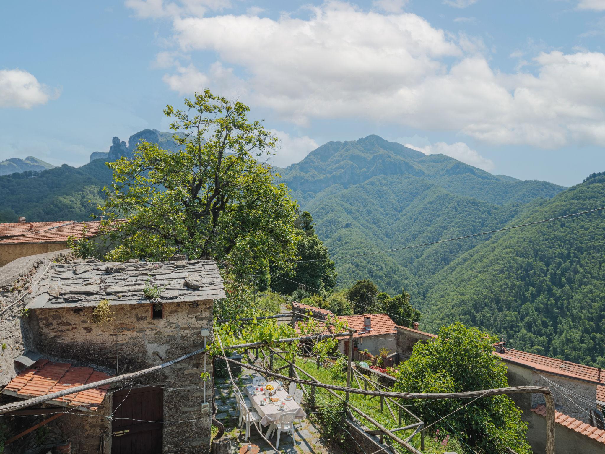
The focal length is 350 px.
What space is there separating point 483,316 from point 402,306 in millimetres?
34182

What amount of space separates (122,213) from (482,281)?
7087cm

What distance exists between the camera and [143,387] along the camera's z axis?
7.02 metres

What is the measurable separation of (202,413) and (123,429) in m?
1.56

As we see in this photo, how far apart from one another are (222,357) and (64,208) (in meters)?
53.6

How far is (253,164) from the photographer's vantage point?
15.6 metres

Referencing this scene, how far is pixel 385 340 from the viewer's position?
20422 mm

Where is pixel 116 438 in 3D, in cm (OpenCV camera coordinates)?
(-371, 423, 704)

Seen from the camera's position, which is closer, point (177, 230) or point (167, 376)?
point (167, 376)

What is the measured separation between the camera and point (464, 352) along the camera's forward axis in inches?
432

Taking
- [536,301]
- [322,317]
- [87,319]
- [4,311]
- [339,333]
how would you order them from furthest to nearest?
1. [536,301]
2. [322,317]
3. [339,333]
4. [87,319]
5. [4,311]

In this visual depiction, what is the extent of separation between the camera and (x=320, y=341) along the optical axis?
819 centimetres

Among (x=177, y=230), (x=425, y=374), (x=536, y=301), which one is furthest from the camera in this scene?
(x=536, y=301)

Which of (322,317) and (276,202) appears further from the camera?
(322,317)

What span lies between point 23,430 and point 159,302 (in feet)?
9.06

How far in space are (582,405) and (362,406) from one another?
34.8 ft

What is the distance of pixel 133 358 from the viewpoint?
675 centimetres

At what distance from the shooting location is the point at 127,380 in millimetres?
6648

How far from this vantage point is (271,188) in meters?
14.7

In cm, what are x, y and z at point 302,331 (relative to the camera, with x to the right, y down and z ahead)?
(-1, 240, 812)

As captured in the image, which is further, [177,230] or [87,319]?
[177,230]

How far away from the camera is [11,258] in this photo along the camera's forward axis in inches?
625

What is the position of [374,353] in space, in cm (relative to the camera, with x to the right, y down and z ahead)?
(415, 729, 2022)
